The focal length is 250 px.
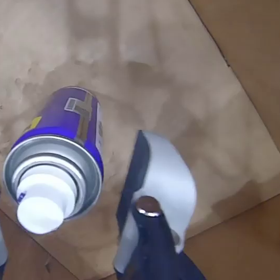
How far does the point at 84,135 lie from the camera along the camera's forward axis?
0.11m

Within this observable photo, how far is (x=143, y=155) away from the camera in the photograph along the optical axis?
0.11m

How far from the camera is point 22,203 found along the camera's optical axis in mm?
82

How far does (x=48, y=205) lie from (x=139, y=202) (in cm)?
3.1

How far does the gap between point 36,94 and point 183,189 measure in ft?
0.45

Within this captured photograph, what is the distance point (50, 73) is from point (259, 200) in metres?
0.20

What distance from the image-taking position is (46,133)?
0.10 m

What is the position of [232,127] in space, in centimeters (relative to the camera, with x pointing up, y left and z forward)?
(0.9, -6.8, 21.3)

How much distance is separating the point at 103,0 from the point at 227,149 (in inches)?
5.77

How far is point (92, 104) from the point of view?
0.516 feet

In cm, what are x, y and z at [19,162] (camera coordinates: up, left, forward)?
(-1.0, 4.8, 9.5)

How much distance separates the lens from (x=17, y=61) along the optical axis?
17.0cm

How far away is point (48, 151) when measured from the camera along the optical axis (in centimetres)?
9.6

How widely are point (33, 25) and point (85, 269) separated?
242mm

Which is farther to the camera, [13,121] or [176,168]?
[13,121]

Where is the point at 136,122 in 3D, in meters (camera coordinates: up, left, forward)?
(0.012, 0.003, 0.203)

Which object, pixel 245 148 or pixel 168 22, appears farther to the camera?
pixel 245 148

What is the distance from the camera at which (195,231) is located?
0.26m

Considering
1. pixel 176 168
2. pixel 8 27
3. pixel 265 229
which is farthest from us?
pixel 265 229

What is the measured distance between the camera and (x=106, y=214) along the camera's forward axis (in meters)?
0.24

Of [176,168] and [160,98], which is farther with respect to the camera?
[160,98]

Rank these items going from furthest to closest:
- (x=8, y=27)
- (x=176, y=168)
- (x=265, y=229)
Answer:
(x=265, y=229)
(x=8, y=27)
(x=176, y=168)
